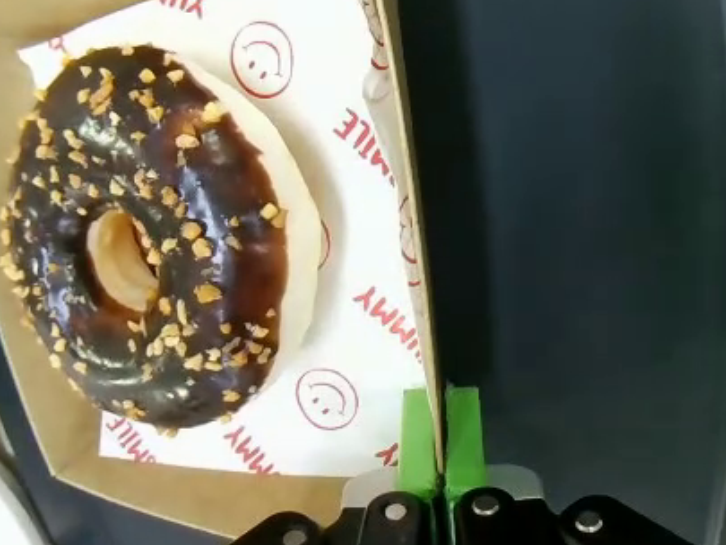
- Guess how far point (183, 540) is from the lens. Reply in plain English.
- Along the camera's viewing axis, point (183, 540) is 22.8 centimeters out.
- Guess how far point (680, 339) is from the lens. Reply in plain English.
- Along the camera's viewing axis, point (680, 339) is 15.3 centimeters out.
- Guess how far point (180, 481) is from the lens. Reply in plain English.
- Along the camera's viewing axis, point (180, 481) is 18.0 centimeters out.
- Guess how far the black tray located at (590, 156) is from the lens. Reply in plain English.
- Along the camera's viewing axis, the black tray located at (590, 156) is 14.6 centimeters out.
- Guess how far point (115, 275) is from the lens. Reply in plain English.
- Along the camera's viewing axis, point (115, 275) is 14.7 centimeters out.
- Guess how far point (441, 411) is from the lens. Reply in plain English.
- Along the camera's viewing axis, point (441, 411) is 13.1 centimeters out.
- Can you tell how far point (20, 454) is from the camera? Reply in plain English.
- The estimated depth of point (20, 454) from the camera is 23.7 centimeters.
